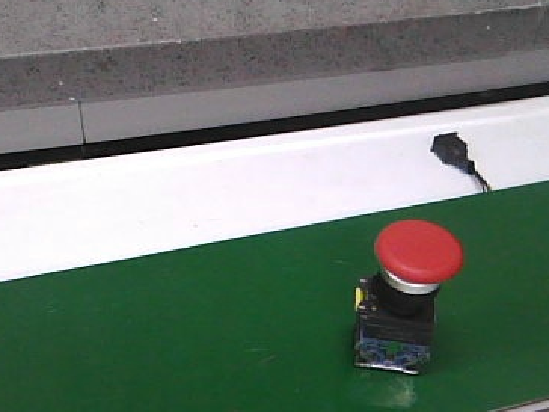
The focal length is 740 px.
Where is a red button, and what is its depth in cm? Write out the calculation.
Pixel: (418, 249)
Endpoints: (376, 251), (462, 251)
Apparent span = 462 − 376 = 86 px
True span ≈ 3.8 cm
Distance = focal length × true span ÷ apparent span = 740 × 3.8 ÷ 86 = 32.7 cm
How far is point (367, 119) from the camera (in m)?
0.651
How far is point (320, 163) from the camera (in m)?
0.604
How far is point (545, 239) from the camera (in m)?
0.455
